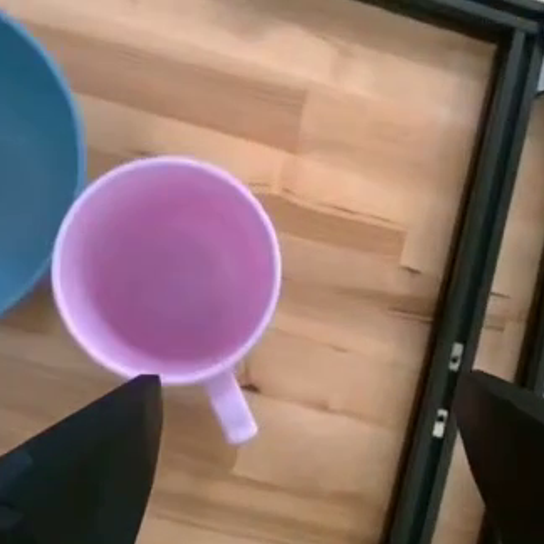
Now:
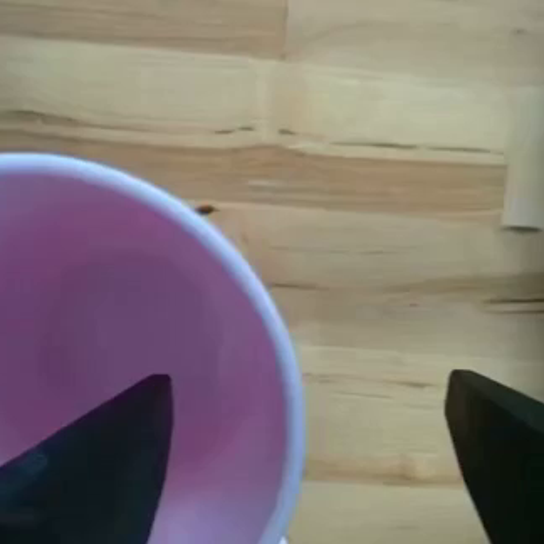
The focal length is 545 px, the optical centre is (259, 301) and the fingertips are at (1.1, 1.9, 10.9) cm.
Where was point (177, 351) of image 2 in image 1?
[205, 296]
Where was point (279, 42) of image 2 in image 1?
[292, 144]
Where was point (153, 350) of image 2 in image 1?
[191, 290]
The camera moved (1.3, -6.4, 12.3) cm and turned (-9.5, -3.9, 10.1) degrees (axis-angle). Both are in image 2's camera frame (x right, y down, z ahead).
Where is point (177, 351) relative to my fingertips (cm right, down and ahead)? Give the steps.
In image 1: (205, 296)
Lens distortion: small
With the camera's turn undone = (205, 296) rotated by (9.5, 3.9, -10.1) degrees = (234, 212)
Disparity in y = 212 − 351 = -139 px
Pixels from centre = 212 − 301 = -89 px
Depth = (focal length × move down − pixels from centre × move ahead) ÷ disparity = (545 × (-6.4) − (-89) × 12.3) ÷ (-139) = (-3488 − (-1094.7)) ÷ (-139) = -2393.3 ÷ (-139) = 17.2 cm
Right of the camera = (x − centre x) × depth ÷ focal length = (177 − 259) × 17.2 ÷ 545 = -2.6 cm
Down from the camera = (y − centre y) × depth ÷ focal length = (351 − 301) × 17.2 ÷ 545 = 1.6 cm
From the fingertips = (right, down, depth) − fingertips = (-2.6, 1.6, 17.2) − (1.1, 1.9, 10.9) = (-3.7, -0.3, 6.3) cm
Would closing now pinch that exact spot? no
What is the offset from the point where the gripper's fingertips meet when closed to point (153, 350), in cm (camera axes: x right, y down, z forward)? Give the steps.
In image 1: (191, 290)
Lens distortion: small
With the camera's turn undone = (191, 290) rotated by (9.5, 3.9, -10.1) degrees = (219, 208)
Disparity in y = 208 − 350 = -142 px
Pixels from centre = 208 − 301 = -93 px
Depth = (focal length × move down − pixels from centre × move ahead) ÷ disparity = (545 × (-6.4) − (-93) × 12.3) ÷ (-142) = (-3488 − (-1143.9)) ÷ (-142) = -2344.1 ÷ (-142) = 16.5 cm
Right of the camera = (x − centre x) × depth ÷ focal length = (153 − 259) × 16.5 ÷ 545 = -3.2 cm
Down from the camera = (y − centre y) × depth ÷ focal length = (350 − 301) × 16.5 ÷ 545 = 1.5 cm
From the fingertips = (right, down, depth) − fingertips = (-3.2, 1.5, 16.5) − (1.1, 1.9, 10.9) = (-4.3, -0.4, 5.6) cm
Would closing now pinch that exact spot? no
